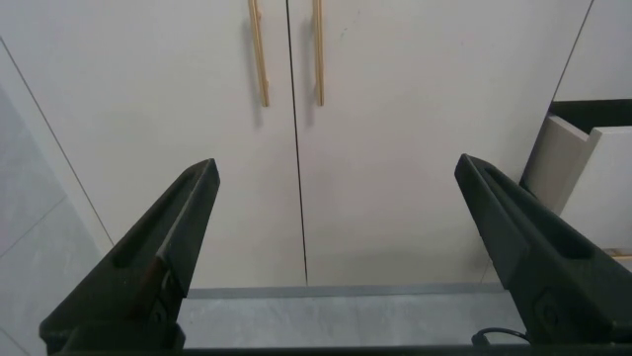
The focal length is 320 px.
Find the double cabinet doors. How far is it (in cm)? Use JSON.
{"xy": [395, 148], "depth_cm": 51.4}
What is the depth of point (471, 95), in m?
0.46
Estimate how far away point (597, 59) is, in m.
0.44
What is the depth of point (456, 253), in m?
0.65
